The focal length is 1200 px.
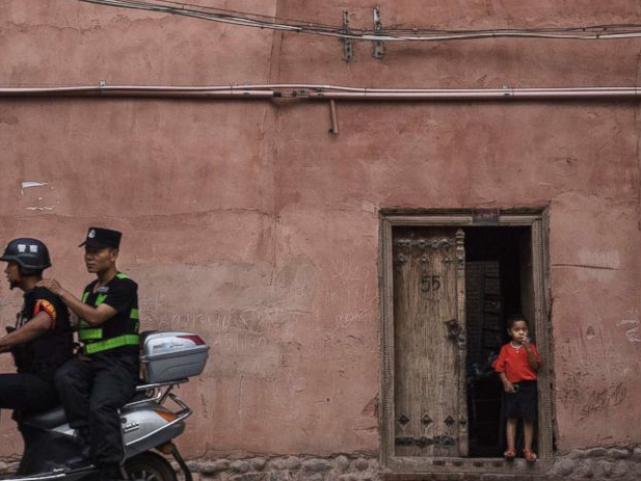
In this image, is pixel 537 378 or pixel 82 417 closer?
pixel 82 417

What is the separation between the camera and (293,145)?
10.1 metres

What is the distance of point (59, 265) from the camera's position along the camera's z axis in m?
9.89

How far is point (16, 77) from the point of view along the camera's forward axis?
32.9 ft

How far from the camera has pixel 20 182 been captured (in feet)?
32.6

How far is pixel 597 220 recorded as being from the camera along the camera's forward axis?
33.4 feet

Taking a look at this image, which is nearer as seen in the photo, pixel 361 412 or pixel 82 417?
pixel 82 417

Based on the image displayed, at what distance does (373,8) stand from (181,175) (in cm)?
218

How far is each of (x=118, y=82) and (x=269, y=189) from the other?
157 centimetres

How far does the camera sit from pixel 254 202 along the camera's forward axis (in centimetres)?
1004

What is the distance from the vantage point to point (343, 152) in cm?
1016

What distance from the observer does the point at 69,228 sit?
9917mm

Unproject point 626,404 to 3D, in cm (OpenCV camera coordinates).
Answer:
(252, 135, 1006)

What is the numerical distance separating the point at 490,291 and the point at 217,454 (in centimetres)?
488

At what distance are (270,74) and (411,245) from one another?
1901mm

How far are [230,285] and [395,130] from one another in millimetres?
1914

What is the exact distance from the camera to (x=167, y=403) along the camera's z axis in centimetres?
991

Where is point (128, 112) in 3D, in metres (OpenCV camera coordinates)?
(-1.62, -1.08, 10.06)

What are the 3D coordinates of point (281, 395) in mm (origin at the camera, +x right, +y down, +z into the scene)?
(-326, 1273, 9908)

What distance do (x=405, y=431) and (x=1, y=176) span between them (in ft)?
13.3
